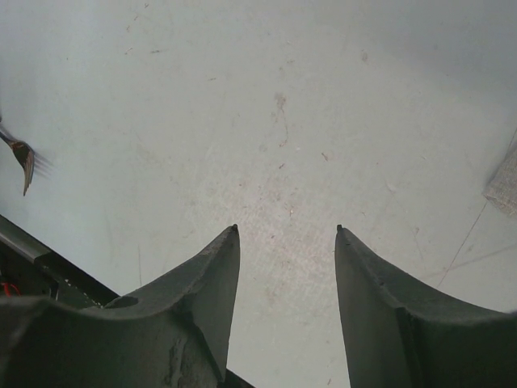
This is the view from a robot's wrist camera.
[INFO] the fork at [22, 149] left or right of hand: Left.
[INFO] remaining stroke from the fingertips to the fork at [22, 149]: 20 centimeters.
